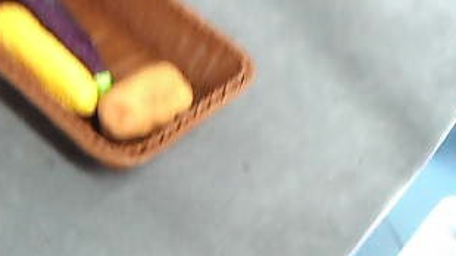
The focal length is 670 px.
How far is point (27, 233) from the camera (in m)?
0.54
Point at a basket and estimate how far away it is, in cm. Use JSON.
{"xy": [134, 19], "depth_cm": 67.7}
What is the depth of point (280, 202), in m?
0.62
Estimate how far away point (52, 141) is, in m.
0.59
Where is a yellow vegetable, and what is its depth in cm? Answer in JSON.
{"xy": [13, 27], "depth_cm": 58.3}
